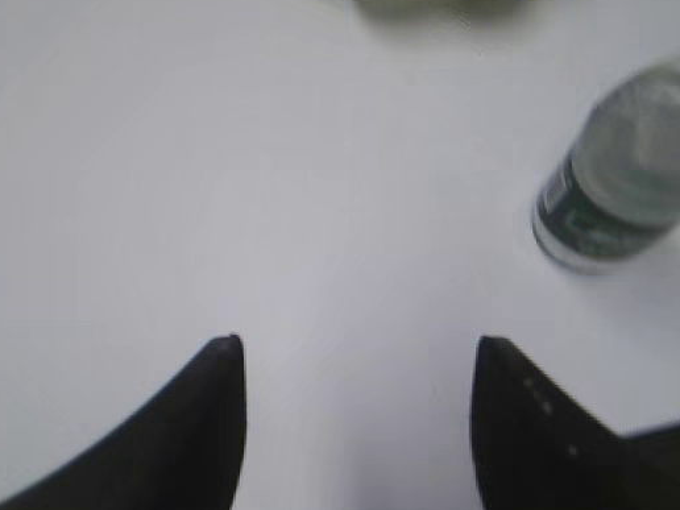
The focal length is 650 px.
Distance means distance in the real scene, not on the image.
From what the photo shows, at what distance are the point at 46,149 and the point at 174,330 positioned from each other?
0.446 feet

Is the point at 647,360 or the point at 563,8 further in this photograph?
the point at 563,8

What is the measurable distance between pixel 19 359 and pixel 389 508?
0.195 metres

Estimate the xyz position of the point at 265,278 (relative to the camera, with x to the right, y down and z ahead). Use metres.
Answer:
(-0.039, 0.012, 0.339)

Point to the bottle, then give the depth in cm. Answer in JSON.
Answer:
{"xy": [647, 154], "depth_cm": 22.9}

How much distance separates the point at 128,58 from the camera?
39.2 centimetres

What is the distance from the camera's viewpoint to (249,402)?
0.319 m

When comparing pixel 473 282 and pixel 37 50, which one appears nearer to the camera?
pixel 473 282

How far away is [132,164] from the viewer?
1.202ft

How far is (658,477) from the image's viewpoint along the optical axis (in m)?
0.077

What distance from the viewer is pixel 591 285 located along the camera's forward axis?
1.087 ft

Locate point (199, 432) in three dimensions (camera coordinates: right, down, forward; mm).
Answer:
(-19, 24, 91)

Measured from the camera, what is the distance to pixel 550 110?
1.199 ft

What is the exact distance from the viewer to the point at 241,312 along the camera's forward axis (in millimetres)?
334

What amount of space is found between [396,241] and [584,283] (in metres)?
0.098

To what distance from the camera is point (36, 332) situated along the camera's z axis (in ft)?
1.100

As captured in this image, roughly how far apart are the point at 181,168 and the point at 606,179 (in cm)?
22.5
